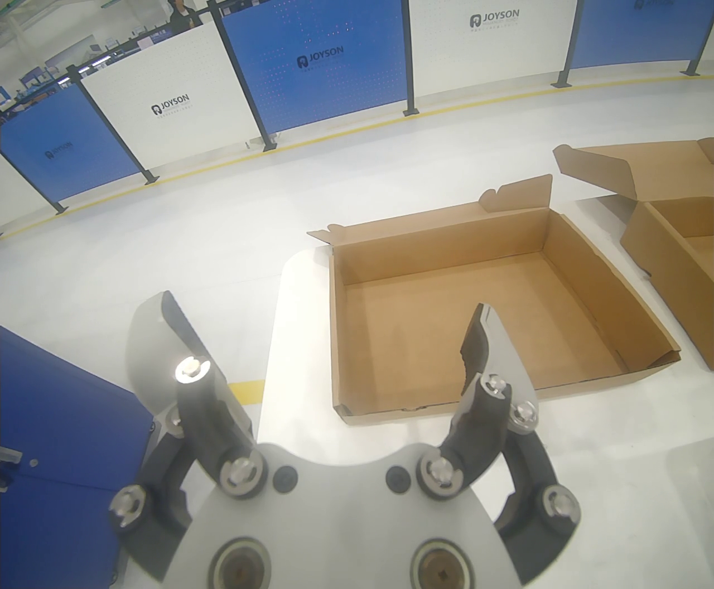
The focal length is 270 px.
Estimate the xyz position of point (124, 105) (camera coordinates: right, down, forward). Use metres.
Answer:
(-2.133, -1.824, 2.388)

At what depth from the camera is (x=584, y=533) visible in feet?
0.649

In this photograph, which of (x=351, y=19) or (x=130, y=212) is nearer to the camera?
(x=351, y=19)

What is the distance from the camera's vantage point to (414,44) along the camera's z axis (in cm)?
223.7

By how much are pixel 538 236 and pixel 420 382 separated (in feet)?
0.893

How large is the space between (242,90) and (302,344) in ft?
9.871

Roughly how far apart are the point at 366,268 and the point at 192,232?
2146 millimetres

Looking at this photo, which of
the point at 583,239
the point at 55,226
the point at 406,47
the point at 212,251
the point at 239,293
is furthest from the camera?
the point at 55,226

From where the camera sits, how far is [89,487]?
0.806 metres

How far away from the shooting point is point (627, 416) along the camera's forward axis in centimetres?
24.3

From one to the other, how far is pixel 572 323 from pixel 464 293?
12.9 cm

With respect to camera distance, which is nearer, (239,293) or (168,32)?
(239,293)

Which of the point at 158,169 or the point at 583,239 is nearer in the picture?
the point at 583,239

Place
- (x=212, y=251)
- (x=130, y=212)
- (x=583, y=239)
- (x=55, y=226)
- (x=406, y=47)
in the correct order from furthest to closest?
(x=55, y=226)
(x=130, y=212)
(x=406, y=47)
(x=212, y=251)
(x=583, y=239)

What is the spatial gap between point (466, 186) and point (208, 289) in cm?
177.9

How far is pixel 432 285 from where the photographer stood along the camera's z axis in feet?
1.283

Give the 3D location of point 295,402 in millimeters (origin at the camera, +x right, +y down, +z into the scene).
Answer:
(-61, 133, 326)

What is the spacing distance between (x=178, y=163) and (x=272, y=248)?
2.244 metres

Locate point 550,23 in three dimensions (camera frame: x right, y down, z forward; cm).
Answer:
(181.0, -239.0, 206.4)

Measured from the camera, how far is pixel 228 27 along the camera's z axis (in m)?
2.040

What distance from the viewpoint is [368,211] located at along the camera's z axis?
1772 millimetres

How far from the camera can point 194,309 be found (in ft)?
5.088

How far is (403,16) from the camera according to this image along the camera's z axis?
6.765 ft
